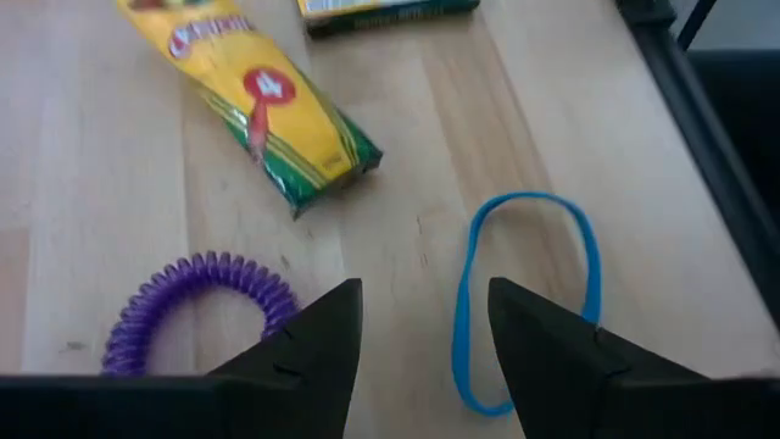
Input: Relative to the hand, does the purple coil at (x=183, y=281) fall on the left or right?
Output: Left.
